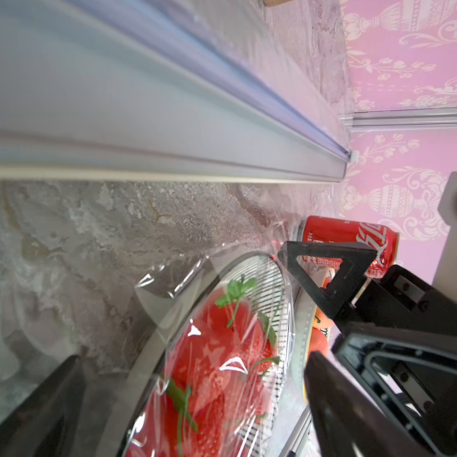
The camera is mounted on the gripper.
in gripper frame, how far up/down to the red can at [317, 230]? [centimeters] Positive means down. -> 10.0
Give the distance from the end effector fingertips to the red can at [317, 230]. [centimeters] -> 32.6
